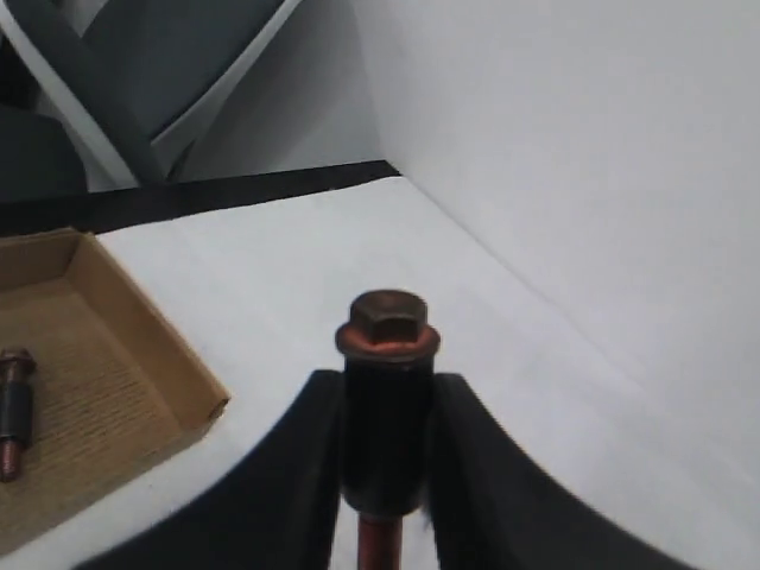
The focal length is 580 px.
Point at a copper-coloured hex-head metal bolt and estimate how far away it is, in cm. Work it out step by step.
Location: (17, 362)
Opposite edges: (17, 348), (17, 477)
Apparent size = 477 − 348 = 129 px
True size ≈ 7.3 cm
Depth = focal length × true size ÷ apparent size = 580 × 7.3 ÷ 129 = 32.8 cm
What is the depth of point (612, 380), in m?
0.69
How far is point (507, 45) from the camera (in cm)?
67.5
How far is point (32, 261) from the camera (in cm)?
38.0
